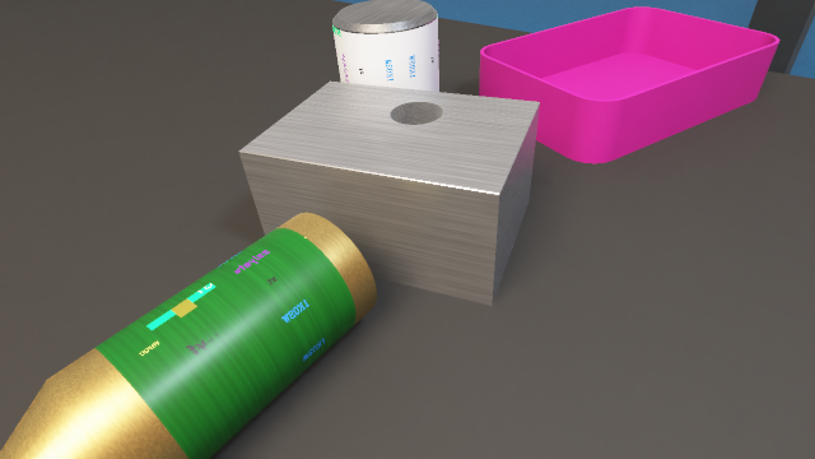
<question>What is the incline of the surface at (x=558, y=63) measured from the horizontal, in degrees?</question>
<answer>90 deg</answer>
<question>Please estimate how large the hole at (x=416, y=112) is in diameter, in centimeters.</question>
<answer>3.2 centimeters</answer>
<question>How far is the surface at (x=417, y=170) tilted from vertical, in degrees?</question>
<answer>90 deg</answer>
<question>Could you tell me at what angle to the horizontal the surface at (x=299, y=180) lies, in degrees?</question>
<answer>90 deg</answer>
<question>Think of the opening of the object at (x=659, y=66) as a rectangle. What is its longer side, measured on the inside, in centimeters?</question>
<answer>21.9 centimeters</answer>
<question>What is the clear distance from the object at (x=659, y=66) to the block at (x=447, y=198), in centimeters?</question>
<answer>6.8 centimeters</answer>
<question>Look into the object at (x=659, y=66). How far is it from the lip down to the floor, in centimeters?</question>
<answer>4.7 centimeters</answer>
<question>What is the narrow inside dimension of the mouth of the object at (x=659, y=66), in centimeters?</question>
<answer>14.8 centimeters</answer>
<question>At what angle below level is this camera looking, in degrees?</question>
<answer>38 deg</answer>
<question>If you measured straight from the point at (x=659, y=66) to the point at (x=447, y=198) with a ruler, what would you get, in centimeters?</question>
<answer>39.6 centimeters</answer>
